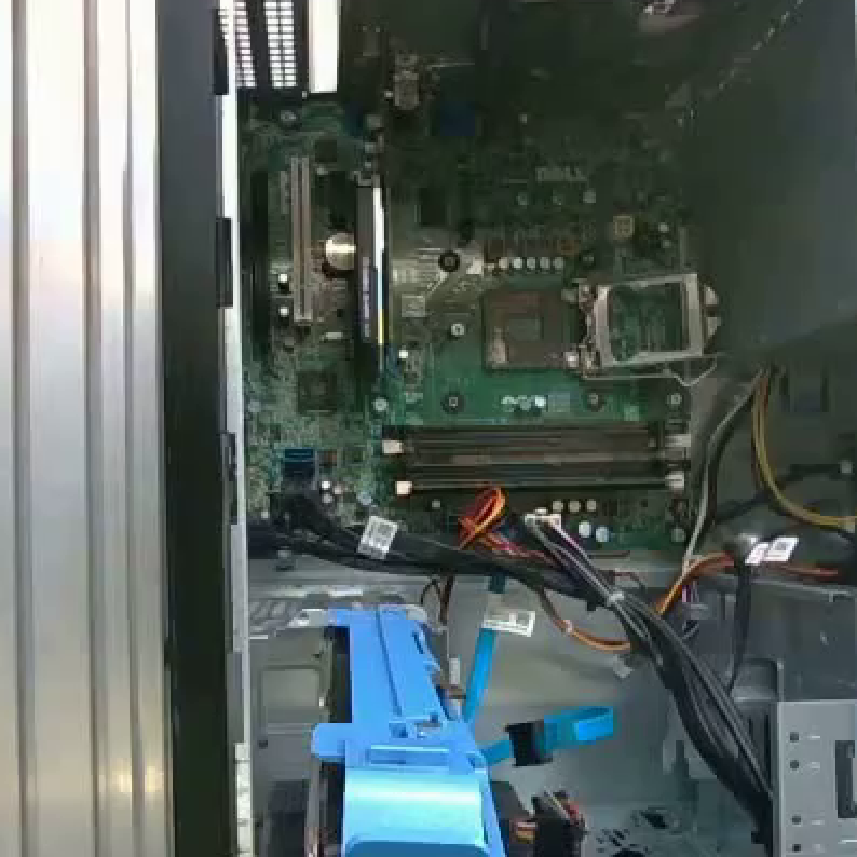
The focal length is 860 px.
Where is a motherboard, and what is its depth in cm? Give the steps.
Position in the image: (478, 309)
Endpoints: (458, 511), (479, 132)
Apparent size = sqrt((479 - 458)^2 + (511 - 132)^2) = 380 px
True size: about 20.5 cm
Distance = focal length * true size / apparent size = 860 * 20.5 / 380 = 46.4 cm
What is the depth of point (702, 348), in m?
0.432
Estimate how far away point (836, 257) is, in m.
0.335
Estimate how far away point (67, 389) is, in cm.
47.1
